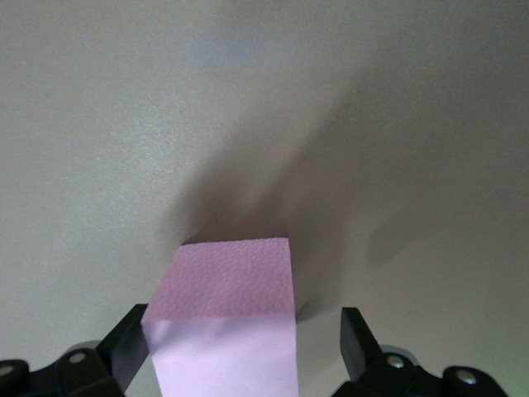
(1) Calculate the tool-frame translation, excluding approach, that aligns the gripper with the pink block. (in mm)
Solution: 8 millimeters left, 21 millimeters up
